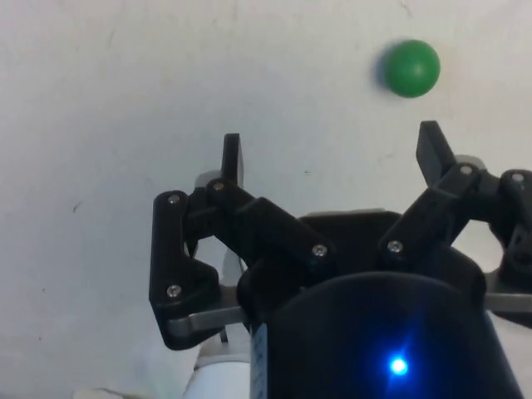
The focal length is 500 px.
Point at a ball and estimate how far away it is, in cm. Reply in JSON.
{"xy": [411, 69], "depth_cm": 38.0}
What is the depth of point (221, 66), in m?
0.42
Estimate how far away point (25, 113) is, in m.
0.44
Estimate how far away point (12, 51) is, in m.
0.41
